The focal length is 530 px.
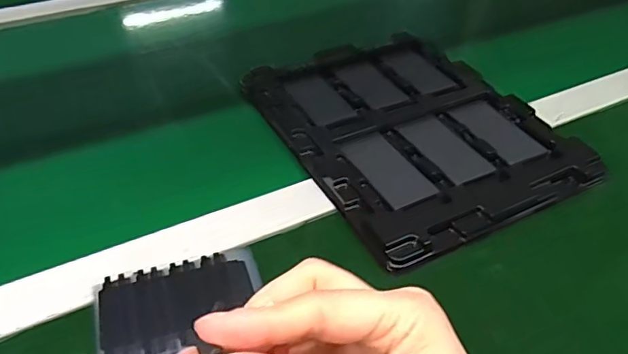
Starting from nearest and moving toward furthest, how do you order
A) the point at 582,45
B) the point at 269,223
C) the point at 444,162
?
the point at 269,223 → the point at 444,162 → the point at 582,45

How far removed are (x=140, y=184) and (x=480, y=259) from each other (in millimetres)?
322

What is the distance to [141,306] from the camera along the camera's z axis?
1.113ft

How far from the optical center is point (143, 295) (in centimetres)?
34.5

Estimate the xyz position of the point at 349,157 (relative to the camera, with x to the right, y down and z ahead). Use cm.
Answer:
(2.9, -1.6, 44.7)

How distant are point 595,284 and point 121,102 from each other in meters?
0.474

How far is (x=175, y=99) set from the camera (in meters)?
0.561

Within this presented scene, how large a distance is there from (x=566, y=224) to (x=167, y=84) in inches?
16.24

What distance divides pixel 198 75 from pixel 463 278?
34.6 centimetres

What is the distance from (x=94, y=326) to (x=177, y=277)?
0.058 m

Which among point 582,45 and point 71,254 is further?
point 582,45

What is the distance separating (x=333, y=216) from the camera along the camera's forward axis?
414 millimetres

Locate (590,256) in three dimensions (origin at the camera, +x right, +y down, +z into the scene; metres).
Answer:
(0.214, 0.061, 0.410)

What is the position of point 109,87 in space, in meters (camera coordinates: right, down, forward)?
(-0.221, -0.097, 0.574)

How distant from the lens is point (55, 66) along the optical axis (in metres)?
0.594

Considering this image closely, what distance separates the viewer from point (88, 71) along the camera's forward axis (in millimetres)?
591

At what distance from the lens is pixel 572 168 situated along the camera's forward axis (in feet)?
1.467

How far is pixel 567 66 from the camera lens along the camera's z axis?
1273mm

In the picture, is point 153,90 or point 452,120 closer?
point 452,120

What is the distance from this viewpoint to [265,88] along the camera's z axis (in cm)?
53.7

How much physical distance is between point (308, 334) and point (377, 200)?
23.5 centimetres

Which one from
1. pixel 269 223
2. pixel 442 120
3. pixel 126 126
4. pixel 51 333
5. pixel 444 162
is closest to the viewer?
pixel 51 333

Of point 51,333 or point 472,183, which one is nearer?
point 51,333
